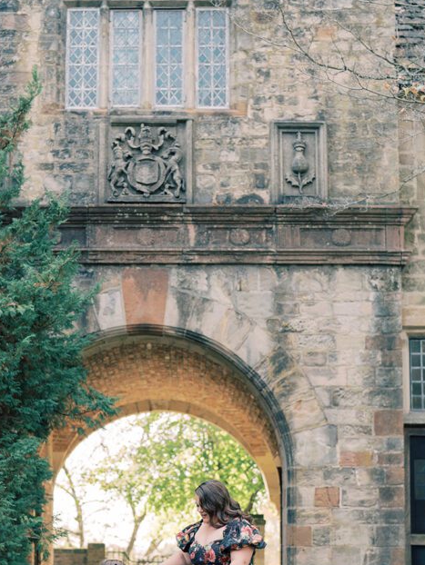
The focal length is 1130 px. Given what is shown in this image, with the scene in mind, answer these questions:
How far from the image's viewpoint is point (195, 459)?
2874cm

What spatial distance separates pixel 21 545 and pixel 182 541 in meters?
2.45

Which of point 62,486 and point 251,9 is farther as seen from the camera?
point 62,486

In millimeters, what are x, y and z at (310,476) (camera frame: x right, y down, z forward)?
(1130, 2228, 12868)

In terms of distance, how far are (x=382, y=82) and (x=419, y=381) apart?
358 centimetres

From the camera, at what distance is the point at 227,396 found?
17964 mm

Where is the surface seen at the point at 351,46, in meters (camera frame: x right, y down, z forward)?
(1.66, -2.81, 13.74)

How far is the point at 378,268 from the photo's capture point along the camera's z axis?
1333 cm

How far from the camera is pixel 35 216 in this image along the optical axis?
35.4 ft

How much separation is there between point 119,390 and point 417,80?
7.90m

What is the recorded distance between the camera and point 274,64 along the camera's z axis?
13.7 metres

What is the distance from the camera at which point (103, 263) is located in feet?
43.2

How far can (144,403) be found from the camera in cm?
1964

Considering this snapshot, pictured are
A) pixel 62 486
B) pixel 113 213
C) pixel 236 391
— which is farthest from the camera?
pixel 62 486

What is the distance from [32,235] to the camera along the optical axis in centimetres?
1086

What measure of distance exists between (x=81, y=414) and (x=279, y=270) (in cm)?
359

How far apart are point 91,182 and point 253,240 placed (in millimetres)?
2028

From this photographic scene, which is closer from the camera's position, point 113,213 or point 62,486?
point 113,213

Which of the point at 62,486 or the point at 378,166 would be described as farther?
the point at 62,486

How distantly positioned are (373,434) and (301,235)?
96.9 inches

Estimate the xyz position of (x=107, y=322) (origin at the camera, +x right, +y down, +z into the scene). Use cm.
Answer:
(-122, 46, 1314)

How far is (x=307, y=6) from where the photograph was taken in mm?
13822

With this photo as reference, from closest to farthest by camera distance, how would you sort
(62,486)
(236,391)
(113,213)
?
1. (113,213)
2. (236,391)
3. (62,486)
